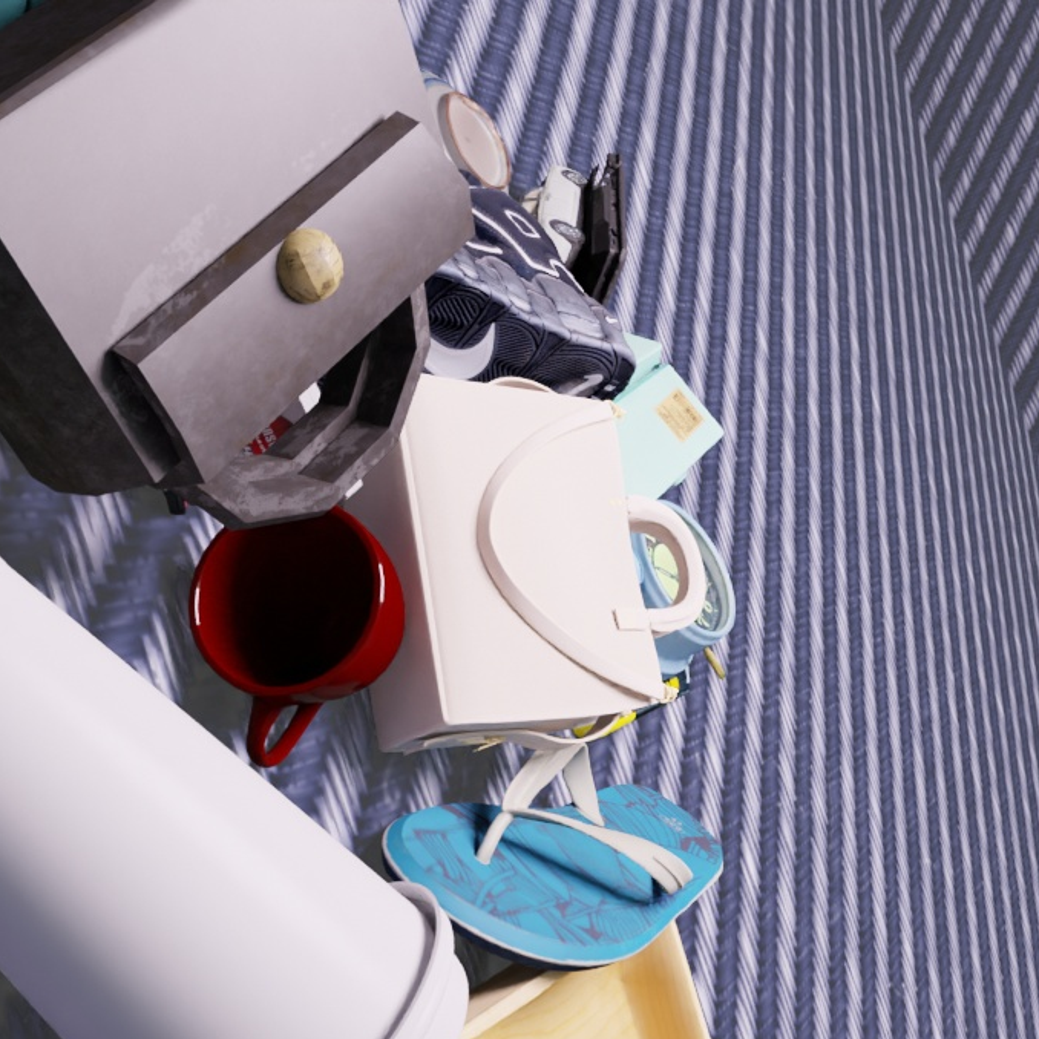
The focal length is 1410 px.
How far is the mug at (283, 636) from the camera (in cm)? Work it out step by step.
Opposite edges: (216, 533), (308, 726)
Actual size parallel to the image plane ≈ 9.5 cm
Size in the image = √((308 - 216)² + (726 - 533)²) = 214 px
Distance = focal length · actual size / size in the image = 1410 · 9.5 / 214 = 62.6 cm
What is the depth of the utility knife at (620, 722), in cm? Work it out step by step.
Opposite edges: (577, 740), (690, 675)
Actual size parallel to the image plane ≈ 8.6 cm
Size in the image = √((690 - 577)² + (740 - 675)²) = 130 px
Distance = focal length · actual size / size in the image = 1410 · 8.6 / 130 = 93.3 cm
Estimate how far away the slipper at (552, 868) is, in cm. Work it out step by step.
Opposite edges: (384, 834), (722, 868)
Actual size parallel to the image plane ≈ 17.9 cm
Size in the image = √((722 - 384)² + (868 - 834)²) = 340 px
Distance = focal length · actual size / size in the image = 1410 · 17.9 / 340 = 74.2 cm
